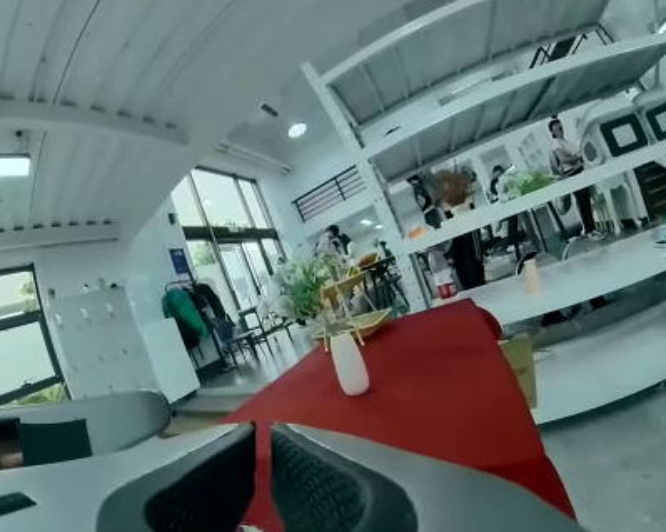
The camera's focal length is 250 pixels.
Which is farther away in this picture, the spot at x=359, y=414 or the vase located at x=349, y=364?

vase located at x=349, y=364

